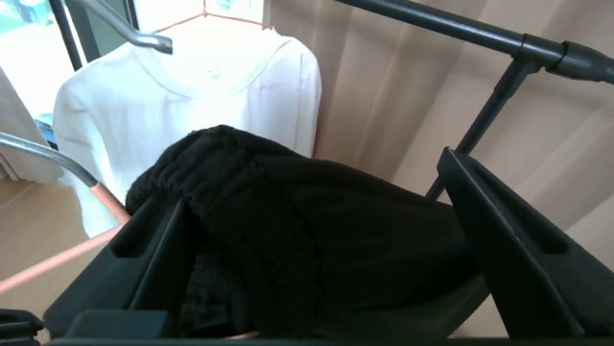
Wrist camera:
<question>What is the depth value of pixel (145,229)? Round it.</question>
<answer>10 centimeters</answer>
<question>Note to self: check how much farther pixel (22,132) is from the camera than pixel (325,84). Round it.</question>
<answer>56 centimeters</answer>
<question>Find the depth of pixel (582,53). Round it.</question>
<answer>32 centimeters</answer>
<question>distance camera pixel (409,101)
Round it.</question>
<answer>65 centimeters</answer>
